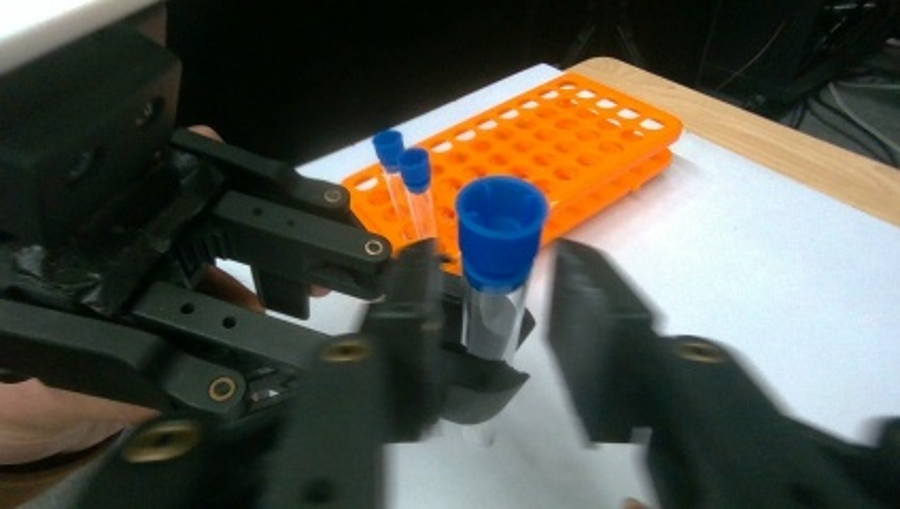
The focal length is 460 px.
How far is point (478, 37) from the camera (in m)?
1.17
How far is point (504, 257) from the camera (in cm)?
6.5
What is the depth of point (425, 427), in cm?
9.4
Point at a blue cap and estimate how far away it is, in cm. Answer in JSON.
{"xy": [502, 204], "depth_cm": 7.0}
